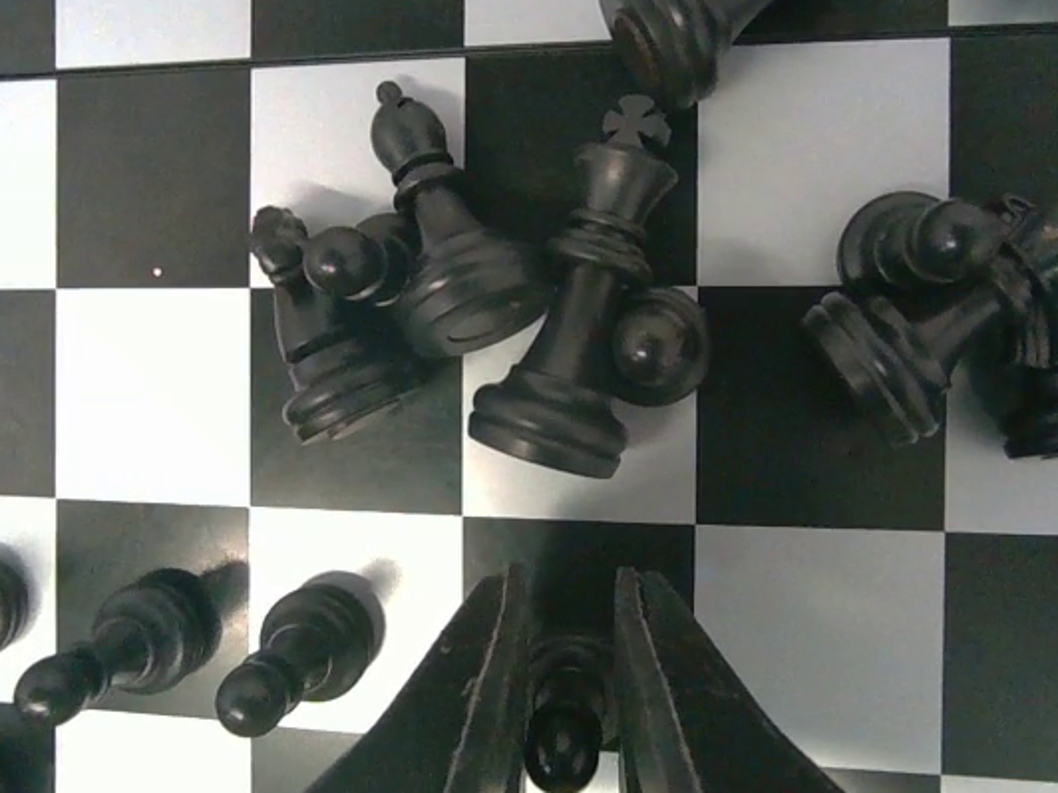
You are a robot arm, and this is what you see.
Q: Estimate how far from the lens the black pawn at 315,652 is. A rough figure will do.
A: 99 millimeters
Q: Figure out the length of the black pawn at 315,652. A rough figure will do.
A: 22 millimeters
